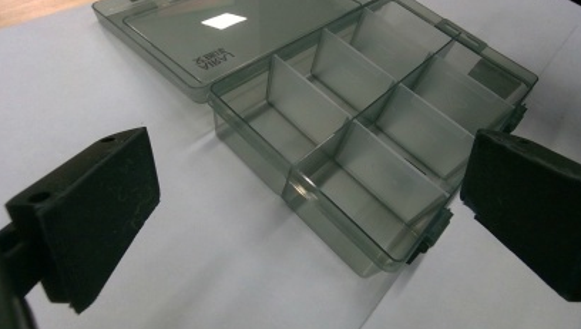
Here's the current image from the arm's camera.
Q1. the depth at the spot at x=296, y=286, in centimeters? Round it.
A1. 16 cm

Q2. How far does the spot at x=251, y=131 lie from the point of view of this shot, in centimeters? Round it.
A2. 16 cm

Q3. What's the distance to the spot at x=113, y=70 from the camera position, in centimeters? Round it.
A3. 21 cm

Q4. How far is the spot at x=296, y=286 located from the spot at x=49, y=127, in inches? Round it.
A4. 7 in

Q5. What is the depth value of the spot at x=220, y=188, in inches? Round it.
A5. 7 in

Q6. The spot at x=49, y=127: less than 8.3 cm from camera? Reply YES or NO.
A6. NO

